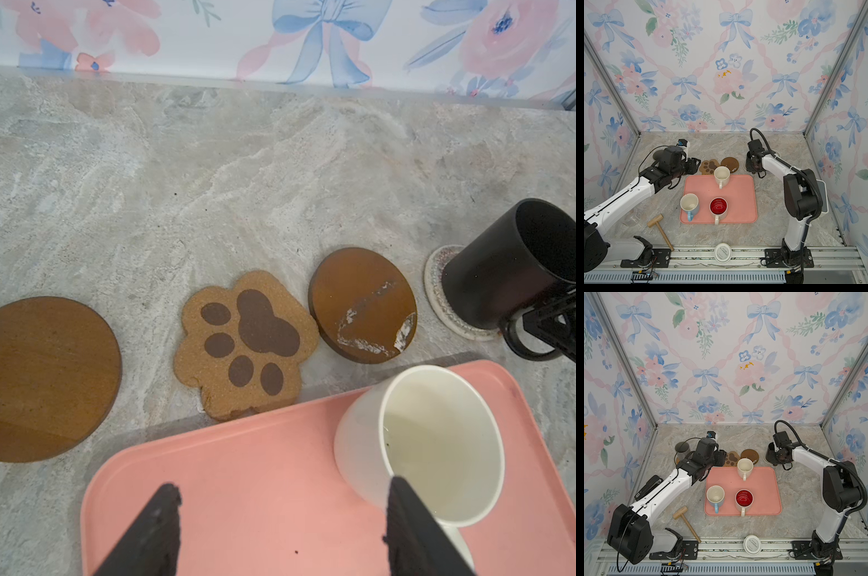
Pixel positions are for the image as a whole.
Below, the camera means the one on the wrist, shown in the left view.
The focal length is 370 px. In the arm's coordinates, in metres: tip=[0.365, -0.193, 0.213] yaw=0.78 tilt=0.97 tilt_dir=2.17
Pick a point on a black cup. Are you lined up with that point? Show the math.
Black cup: pixel (513, 269)
Spot straight below the gripper: (211, 495)
Error right in the image ≈ 0.236 m
Error up in the image ≈ 0.158 m
Image right, in the arm's axes = (cos(yaw), sin(yaw)) = (cos(0.78), sin(0.78)) = (0.711, 0.703)
Image up, in the arm's axes = (-sin(yaw), cos(yaw)) = (-0.703, 0.711)
Move = error right * image right + error up * image up = 0.236 * (0.711, 0.703) + 0.158 * (-0.703, 0.711) = (0.057, 0.278) m
Target = tip + move = (0.365, -0.193) + (0.057, 0.278) = (0.422, 0.085) m
Distance to move = sqrt(0.057^2 + 0.278^2) = 0.284 m
Lined up (within 0.02 m)? 0.284 >= 0.02, so no
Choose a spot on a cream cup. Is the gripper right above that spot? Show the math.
Cream cup: pixel (422, 442)
Spot straight below the gripper: (211, 495)
Error right in the image ≈ 0.146 m
Error up in the image ≈ 0.030 m
Image right, in the arm's axes = (cos(yaw), sin(yaw)) = (cos(0.78), sin(0.78)) = (0.711, 0.703)
Image up, in the arm's axes = (-sin(yaw), cos(yaw)) = (-0.703, 0.711)
Move = error right * image right + error up * image up = 0.146 * (0.711, 0.703) + 0.030 * (-0.703, 0.711) = (0.083, 0.124) m
Target = tip + move = (0.365, -0.193) + (0.083, 0.124) = (0.448, -0.069) m
Distance to move = sqrt(0.083^2 + 0.124^2) = 0.149 m
Lined up (within 0.02 m)? 0.149 >= 0.02, so no
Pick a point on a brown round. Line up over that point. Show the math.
Brown round: pixel (30, 375)
Spot straight below the gripper: (211, 495)
Error right in the image ≈ -0.128 m
Error up in the image ≈ 0.069 m
Image right, in the arm's axes = (cos(yaw), sin(yaw)) = (cos(0.78), sin(0.78)) = (0.711, 0.703)
Image up, in the arm's axes = (-sin(yaw), cos(yaw)) = (-0.703, 0.711)
Move = error right * image right + error up * image up = -0.128 * (0.711, 0.703) + 0.069 * (-0.703, 0.711) = (-0.140, -0.041) m
Target = tip + move = (0.365, -0.193) + (-0.140, -0.041) = (0.225, -0.234) m
Distance to move = sqrt((-0.140)^2 + (-0.041)^2) = 0.146 m
Lined up before moving (within 0.02 m)? 0.146 >= 0.02, so no
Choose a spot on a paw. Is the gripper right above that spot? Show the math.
Paw: pixel (246, 344)
Spot straight below the gripper: (211, 495)
Error right in the image ≈ 0.021 m
Error up in the image ≈ 0.102 m
Image right, in the arm's axes = (cos(yaw), sin(yaw)) = (cos(0.78), sin(0.78)) = (0.711, 0.703)
Image up, in the arm's axes = (-sin(yaw), cos(yaw)) = (-0.703, 0.711)
Move = error right * image right + error up * image up = 0.021 * (0.711, 0.703) + 0.102 * (-0.703, 0.711) = (-0.057, 0.087) m
Target = tip + move = (0.365, -0.193) + (-0.057, 0.087) = (0.308, -0.106) m
Distance to move = sqrt((-0.057)^2 + 0.087^2) = 0.104 m
Lined up (within 0.02 m)? 0.104 >= 0.02, so no
